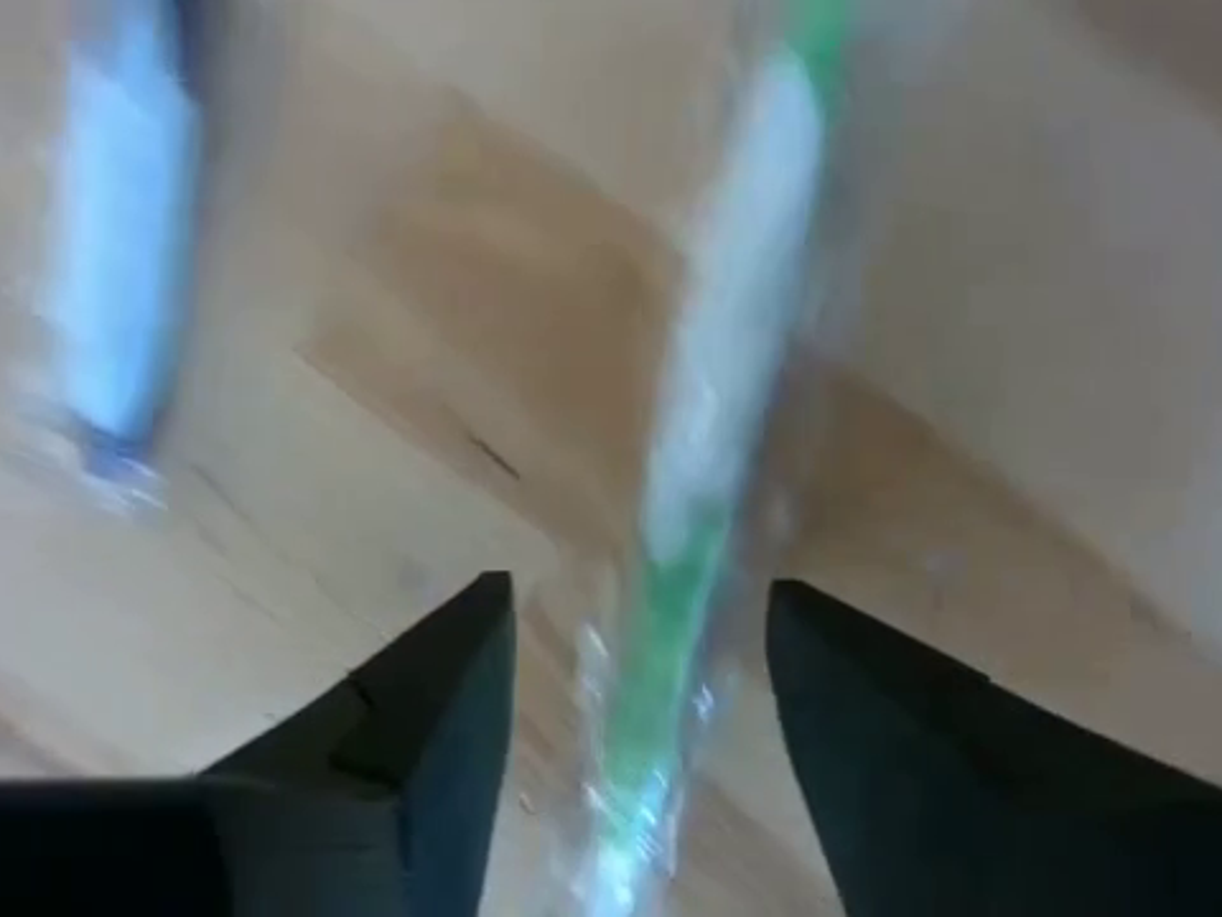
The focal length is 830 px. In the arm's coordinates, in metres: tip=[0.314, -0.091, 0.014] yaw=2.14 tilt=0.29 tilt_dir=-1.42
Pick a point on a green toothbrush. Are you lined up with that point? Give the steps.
Green toothbrush: pixel (726, 406)
Where the gripper would land: (653, 588)
Gap right in the picture ≈ 0.010 m
Gap up in the picture ≈ 0.027 m
Picture right, in the arm's axes = (cos(yaw), sin(yaw)) = (cos(2.14), sin(2.14)) = (-0.539, 0.842)
Picture up, in the arm's axes = (-sin(yaw), cos(yaw)) = (-0.842, -0.539)
Move = gap right * picture right + gap up * picture up = 0.010 * (-0.539, 0.842) + 0.027 * (-0.842, -0.539) = (-0.028, -0.006) m
Target = tip + move = (0.314, -0.091) + (-0.028, -0.006) = (0.286, -0.097) m
Distance to move = sqrt((-0.028)^2 + (-0.006)^2) = 0.029 m
Lined up (within 0.02 m)? 0.029 >= 0.02, so no
